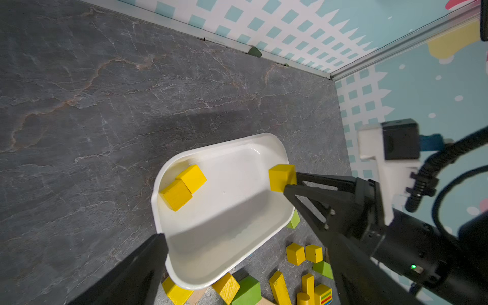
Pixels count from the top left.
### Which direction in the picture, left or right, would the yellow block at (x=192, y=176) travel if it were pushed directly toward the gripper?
Right.

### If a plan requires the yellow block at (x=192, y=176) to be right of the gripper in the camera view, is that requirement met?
No.

